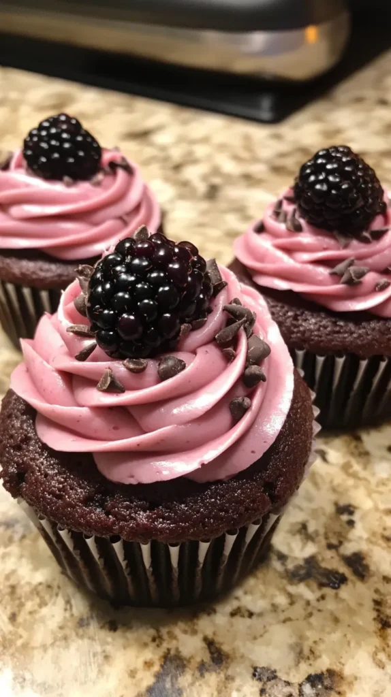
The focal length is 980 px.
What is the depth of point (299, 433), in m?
0.238
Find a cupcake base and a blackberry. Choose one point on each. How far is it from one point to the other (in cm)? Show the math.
Cupcake base: at (157, 561), depth ≈ 23.8 cm
Blackberry: at (146, 295), depth ≈ 20.9 cm
Difference in the image plane ≈ 6.3 cm
Depth difference = 23.8 − 20.9 = 2.9 cm
Total distance = √(difference in the image plane² + depth difference²) = √(6.3² + 2.9²) = 6.9 cm
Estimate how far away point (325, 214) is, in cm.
27.5
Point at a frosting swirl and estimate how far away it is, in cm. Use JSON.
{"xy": [155, 405], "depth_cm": 21.9}
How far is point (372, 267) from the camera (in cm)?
27.6
